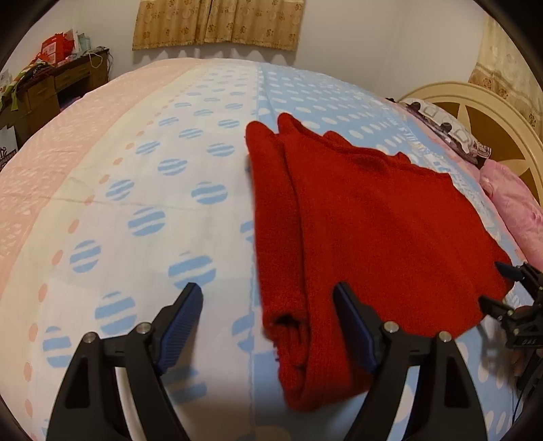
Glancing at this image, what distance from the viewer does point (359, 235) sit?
14.8 centimetres

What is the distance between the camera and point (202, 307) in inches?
4.29

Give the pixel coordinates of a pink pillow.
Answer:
(516, 203)

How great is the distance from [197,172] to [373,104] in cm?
74.5

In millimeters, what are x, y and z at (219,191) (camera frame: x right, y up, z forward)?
(-39, 34, 171)

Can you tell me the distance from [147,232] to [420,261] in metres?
0.22

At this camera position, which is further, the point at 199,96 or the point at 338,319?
the point at 199,96

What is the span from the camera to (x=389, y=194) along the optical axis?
19.7 centimetres

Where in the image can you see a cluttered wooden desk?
(51, 81)

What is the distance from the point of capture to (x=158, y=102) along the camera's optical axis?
0.29m

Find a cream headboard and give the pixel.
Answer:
(475,112)

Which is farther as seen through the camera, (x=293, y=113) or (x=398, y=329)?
(x=293, y=113)

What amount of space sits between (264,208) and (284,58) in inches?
80.88

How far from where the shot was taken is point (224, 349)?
3.77 inches

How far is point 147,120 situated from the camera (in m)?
0.24

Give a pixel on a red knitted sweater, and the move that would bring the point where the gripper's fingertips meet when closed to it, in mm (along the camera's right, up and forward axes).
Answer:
[373,231], offset (89, 35, 24)

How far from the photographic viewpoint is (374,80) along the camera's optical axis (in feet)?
5.00

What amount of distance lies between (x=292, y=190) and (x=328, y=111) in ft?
1.14

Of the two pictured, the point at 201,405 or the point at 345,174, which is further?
the point at 345,174

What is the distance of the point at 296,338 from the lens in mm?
99

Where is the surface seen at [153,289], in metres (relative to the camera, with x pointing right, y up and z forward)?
(-0.067, -0.034, 0.109)
